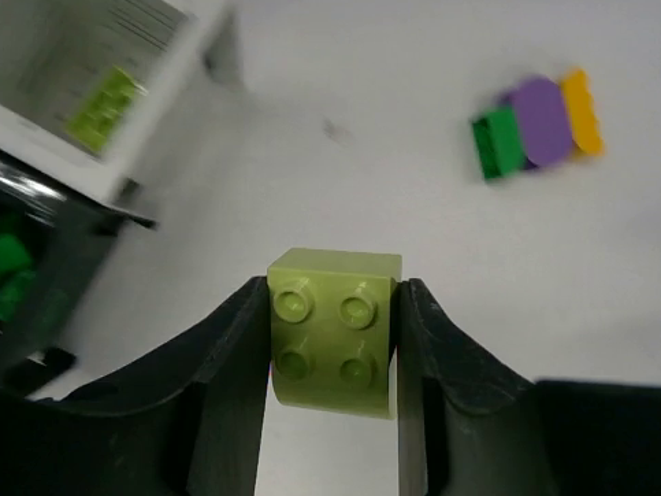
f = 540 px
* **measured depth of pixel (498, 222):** 381 millimeters
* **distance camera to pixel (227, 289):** 357 millimeters
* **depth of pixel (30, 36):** 261 millimeters
